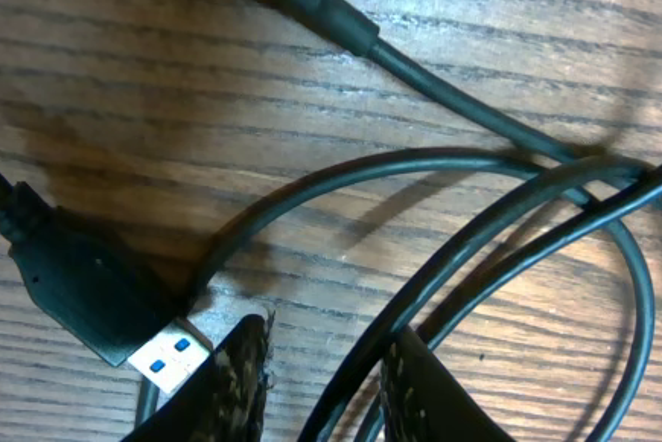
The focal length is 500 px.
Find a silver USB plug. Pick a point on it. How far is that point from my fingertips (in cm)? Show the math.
Where the fingertips would meet: at (326, 343), depth ≈ 9.5 cm
Silver USB plug: at (175, 351), depth ≈ 9.5 cm
Forward = object depth - fingertip depth = 9.5 - 9.5 = 0.0 cm
Right of the fingertips ≈ -2.9 cm
Down from the fingertips ≈ 0.1 cm
Straight-line distance = √(forward² + right² + down²) = √(0.0² + (-2.9)² + 0.1²) = 2.9 cm
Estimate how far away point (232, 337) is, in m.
0.082
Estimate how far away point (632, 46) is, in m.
0.100
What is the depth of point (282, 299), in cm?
10.8
